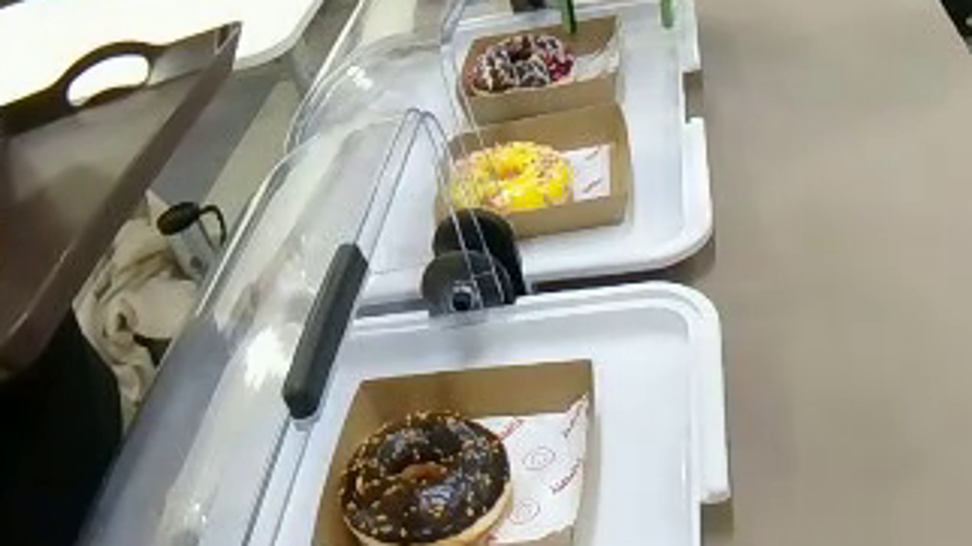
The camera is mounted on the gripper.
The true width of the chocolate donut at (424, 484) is 92 millimeters.
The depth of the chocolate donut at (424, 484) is 569 millimeters.
